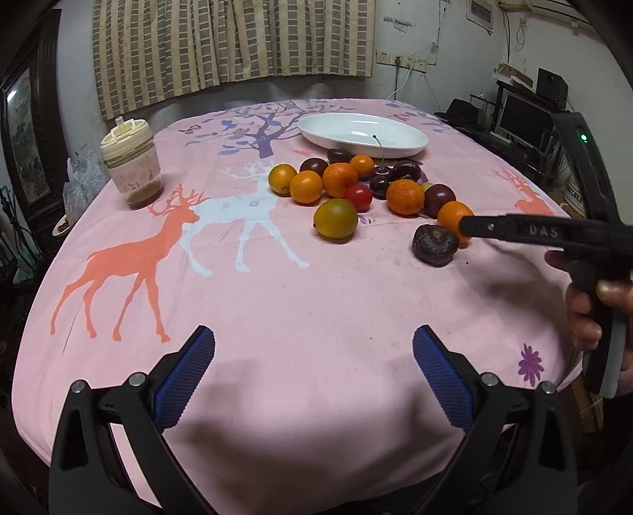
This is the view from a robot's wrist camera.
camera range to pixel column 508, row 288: 17.5 cm
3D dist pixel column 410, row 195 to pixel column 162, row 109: 133.0 cm
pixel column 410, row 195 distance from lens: 24.2 cm
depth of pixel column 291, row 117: 55.5 cm
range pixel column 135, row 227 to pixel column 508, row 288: 42.7 cm
